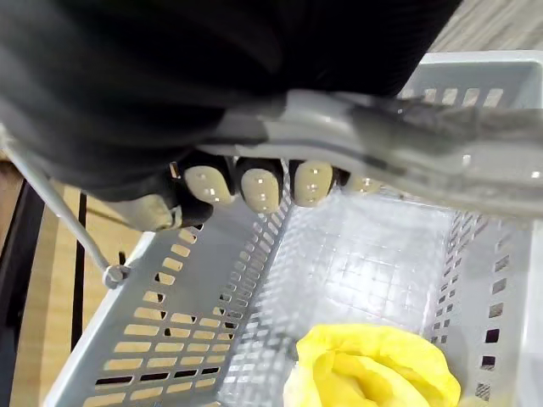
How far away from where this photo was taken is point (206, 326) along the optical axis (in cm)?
25.9

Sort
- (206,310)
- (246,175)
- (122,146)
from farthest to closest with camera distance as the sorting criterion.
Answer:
1. (206,310)
2. (246,175)
3. (122,146)

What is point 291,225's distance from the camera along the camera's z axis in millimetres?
368

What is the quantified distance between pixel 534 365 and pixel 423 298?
188 millimetres

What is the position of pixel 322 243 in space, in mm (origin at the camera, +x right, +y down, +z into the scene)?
(76, 40, 338)

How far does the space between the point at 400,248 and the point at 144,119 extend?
1.022ft

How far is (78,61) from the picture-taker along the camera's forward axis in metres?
0.044

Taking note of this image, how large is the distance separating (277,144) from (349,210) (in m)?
0.296

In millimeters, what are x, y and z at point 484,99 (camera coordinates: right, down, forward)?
(165, -86, 191)

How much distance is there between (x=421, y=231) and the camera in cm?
29.8

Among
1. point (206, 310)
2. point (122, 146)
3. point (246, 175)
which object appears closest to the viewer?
point (122, 146)

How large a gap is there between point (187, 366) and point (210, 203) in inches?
8.51

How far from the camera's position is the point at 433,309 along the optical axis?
0.257 metres

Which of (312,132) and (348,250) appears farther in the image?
(348,250)

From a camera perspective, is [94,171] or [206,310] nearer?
[94,171]

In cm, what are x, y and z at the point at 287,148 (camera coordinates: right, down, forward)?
(0.6, -1.8, 7.0)

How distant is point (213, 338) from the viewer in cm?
27.4

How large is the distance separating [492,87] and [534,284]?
0.146m

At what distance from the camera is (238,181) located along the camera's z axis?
88 mm

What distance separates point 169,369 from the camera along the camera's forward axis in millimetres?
230

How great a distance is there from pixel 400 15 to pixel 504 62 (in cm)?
17.2

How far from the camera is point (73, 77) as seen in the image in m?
0.046

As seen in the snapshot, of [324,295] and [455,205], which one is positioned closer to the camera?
[455,205]
